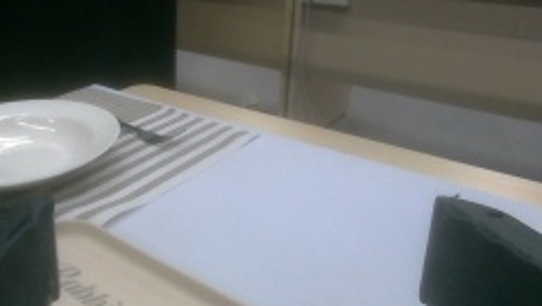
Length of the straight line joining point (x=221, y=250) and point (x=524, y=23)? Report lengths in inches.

Around 38 in

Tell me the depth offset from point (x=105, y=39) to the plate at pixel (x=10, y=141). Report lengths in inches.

Around -14 in

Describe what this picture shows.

A robot gripper's dark fingers are over a table with a white dish on a striped placemat, a dark utensil, a white surface and part of a beige tray with lettering.

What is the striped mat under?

A white dish and a dark utensil

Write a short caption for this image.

Gripper's view of a table setting

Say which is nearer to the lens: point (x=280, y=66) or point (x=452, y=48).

Point (x=452, y=48)

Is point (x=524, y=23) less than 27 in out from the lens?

No

